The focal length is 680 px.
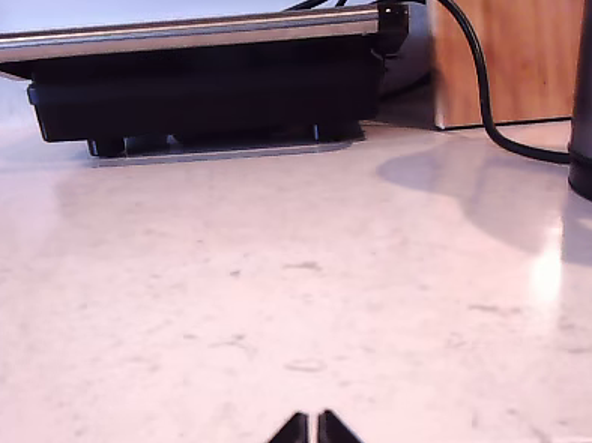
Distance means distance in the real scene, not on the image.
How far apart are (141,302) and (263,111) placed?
0.290m

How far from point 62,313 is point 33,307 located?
0.015 m

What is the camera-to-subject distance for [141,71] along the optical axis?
510 mm

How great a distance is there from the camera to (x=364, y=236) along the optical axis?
1.044ft

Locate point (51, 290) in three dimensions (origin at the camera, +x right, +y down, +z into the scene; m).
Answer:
(-0.100, 0.029, 0.279)

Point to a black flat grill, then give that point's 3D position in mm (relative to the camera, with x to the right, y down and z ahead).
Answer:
(197,74), at (-72, -107, 512)

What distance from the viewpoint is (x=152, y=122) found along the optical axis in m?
0.522

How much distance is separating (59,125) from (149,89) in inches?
2.92

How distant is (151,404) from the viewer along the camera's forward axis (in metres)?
0.187

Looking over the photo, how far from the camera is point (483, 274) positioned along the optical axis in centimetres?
26.3

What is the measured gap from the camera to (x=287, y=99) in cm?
52.2

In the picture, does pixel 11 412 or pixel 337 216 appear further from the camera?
pixel 337 216

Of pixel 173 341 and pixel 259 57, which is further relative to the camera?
pixel 259 57

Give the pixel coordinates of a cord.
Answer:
[481,68]

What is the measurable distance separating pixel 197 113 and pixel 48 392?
34.9cm

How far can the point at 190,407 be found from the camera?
183 mm

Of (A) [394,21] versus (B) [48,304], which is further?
(A) [394,21]

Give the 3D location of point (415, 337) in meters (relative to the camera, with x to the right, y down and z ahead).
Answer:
(0.038, 0.037, 0.215)

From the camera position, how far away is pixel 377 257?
28.8cm
